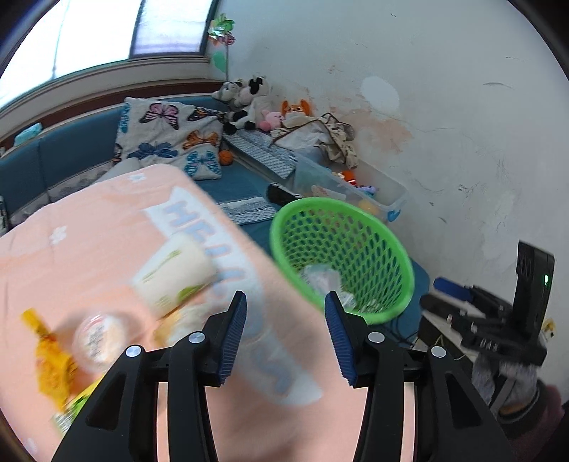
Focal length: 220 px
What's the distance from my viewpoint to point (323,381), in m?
0.200
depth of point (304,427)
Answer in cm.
15.8
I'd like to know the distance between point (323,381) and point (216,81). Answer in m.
1.802
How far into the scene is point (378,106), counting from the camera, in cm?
75.1
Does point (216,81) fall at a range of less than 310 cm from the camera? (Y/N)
Y.
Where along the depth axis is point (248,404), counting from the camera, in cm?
16.8
